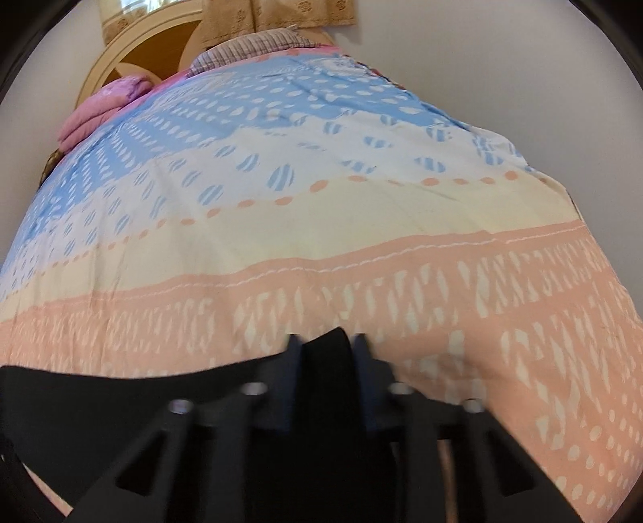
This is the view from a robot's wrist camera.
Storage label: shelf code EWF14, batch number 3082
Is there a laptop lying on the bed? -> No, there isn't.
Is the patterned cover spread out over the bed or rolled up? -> It is spread out over the bed.
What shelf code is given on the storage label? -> EWF14
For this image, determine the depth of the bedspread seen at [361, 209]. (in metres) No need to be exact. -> 0.19 metres.
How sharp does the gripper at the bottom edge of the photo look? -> The gripper looks blurry and out of focus.
